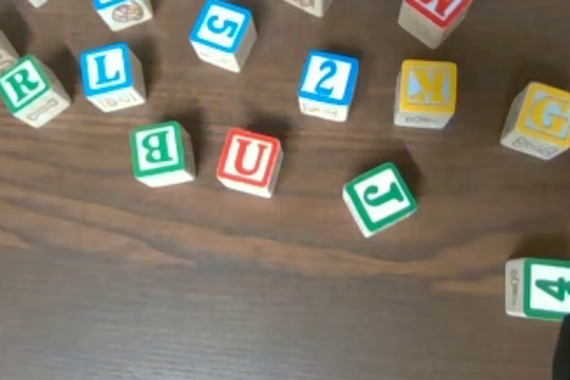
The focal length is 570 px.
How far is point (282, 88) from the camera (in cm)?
36.1
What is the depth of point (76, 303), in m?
0.350
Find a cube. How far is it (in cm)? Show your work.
Pixel: (546, 107)
Opposite edges: (531, 155), (553, 88)
Apparent size = √((553 - 531)² + (155 - 88)²) = 71 px
Actual size ≈ 3.9 cm
Depth = focal length × actual size / apparent size = 570 × 3.9 / 71 = 31.3 cm
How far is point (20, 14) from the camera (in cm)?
39.7
